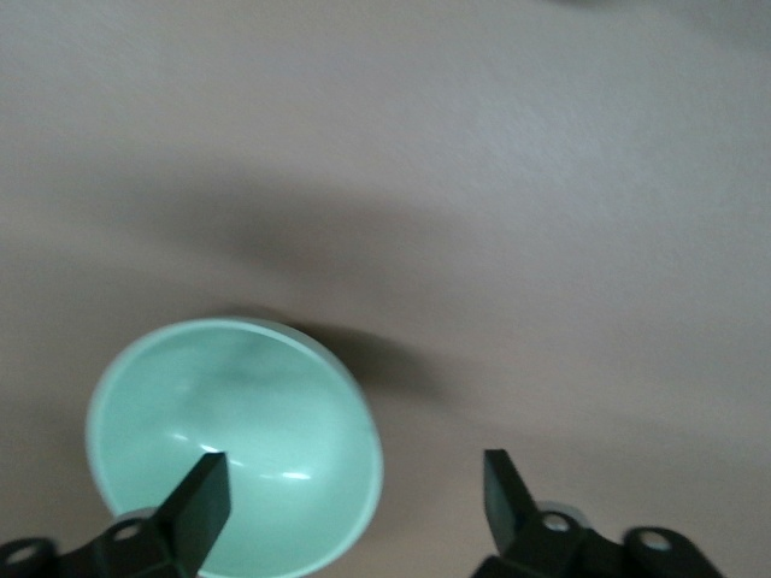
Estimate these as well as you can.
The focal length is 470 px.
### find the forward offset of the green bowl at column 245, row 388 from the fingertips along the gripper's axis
In the pointing direction, the distance still to close between the jaws and the green bowl at column 245, row 388 is 88 millimeters.

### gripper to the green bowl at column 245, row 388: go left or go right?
The lateral correction needed for the green bowl at column 245, row 388 is to the left.

